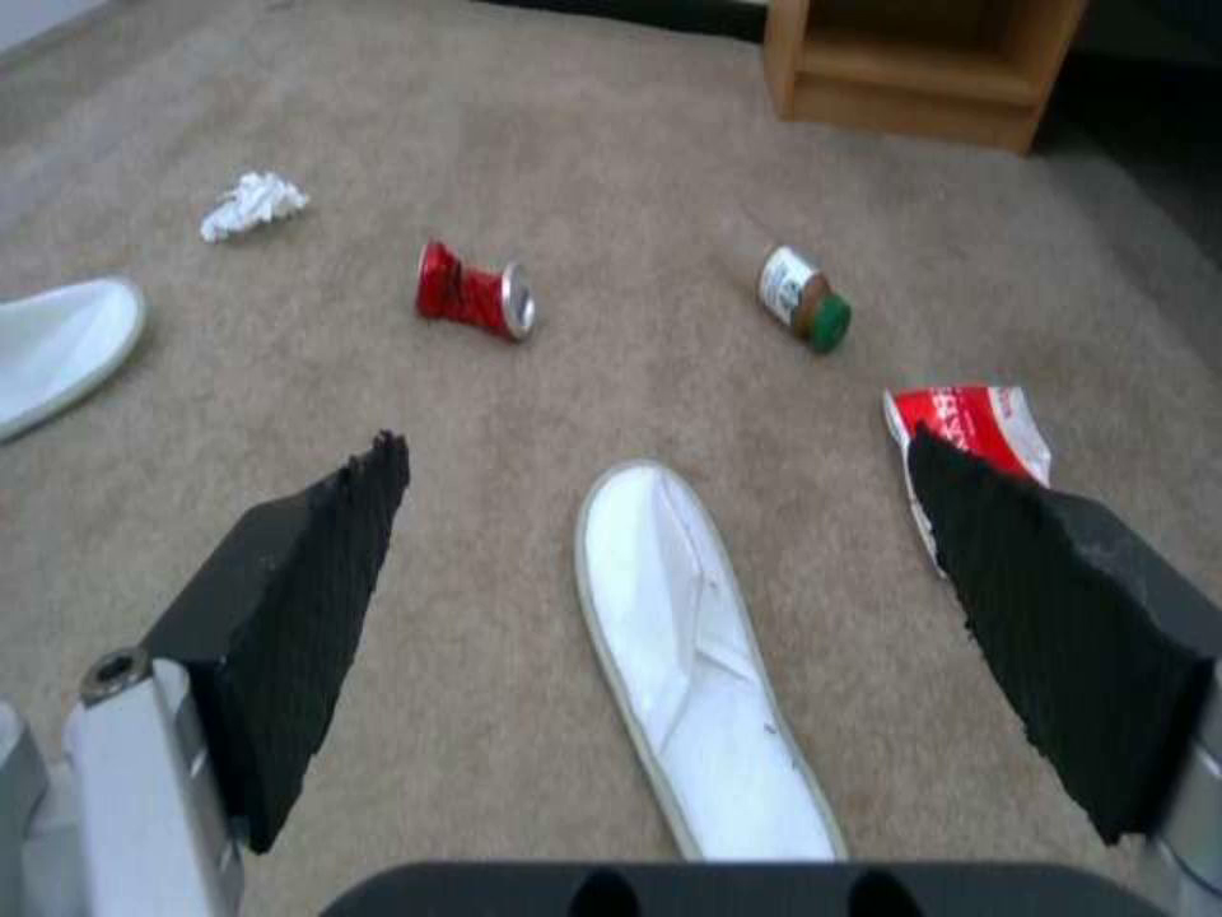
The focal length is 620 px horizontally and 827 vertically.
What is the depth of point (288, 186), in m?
0.70
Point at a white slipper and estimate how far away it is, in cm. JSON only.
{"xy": [740, 797], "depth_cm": 34.5}
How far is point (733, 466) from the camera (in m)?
0.53
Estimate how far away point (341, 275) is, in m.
0.64
